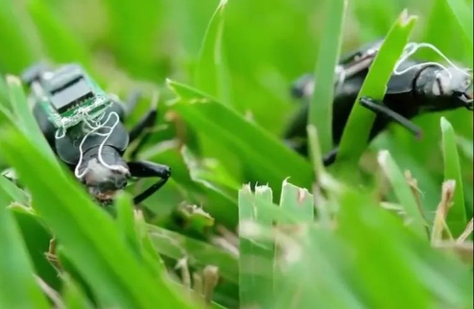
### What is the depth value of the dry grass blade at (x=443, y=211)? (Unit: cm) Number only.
12

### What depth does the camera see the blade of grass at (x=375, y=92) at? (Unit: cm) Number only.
13

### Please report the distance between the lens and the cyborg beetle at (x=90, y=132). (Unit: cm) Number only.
14

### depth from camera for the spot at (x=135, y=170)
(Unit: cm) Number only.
14

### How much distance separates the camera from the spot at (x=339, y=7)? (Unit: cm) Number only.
14

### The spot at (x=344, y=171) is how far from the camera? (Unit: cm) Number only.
14

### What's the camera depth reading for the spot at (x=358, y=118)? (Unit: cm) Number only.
14

